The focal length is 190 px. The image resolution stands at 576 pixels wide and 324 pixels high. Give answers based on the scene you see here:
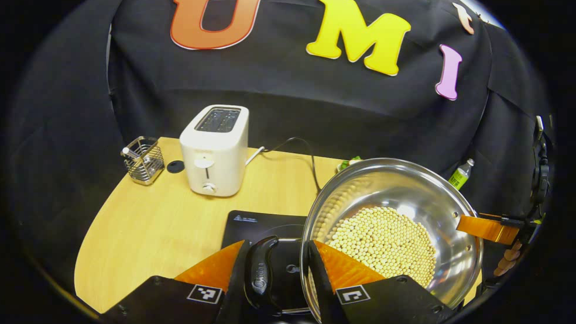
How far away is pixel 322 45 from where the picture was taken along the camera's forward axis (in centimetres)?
46.2

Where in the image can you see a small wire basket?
(143, 159)

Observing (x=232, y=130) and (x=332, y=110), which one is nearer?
(x=232, y=130)

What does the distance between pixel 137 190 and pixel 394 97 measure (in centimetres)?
85.6

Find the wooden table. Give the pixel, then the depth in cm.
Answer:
(146, 235), 25.7 cm

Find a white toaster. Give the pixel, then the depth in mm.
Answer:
(214,150), 307 mm

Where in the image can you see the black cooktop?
(263,224)

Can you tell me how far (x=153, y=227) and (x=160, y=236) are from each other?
28 millimetres

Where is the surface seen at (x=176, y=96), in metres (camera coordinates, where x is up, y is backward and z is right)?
(0.246, -0.501, -0.365)

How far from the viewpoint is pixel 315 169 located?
543 millimetres

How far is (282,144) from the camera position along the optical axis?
0.645 metres

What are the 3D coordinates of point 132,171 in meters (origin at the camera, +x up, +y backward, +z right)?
(-0.024, -0.323, -0.362)

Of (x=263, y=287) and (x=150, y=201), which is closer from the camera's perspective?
(x=263, y=287)

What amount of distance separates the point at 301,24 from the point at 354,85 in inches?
11.17

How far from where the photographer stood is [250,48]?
44.6 cm

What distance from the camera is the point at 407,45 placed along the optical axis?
0.435 metres

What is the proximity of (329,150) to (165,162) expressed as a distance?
0.560 metres

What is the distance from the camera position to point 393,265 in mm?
170

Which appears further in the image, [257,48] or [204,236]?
[257,48]

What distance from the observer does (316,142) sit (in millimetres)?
666

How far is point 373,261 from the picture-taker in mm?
174
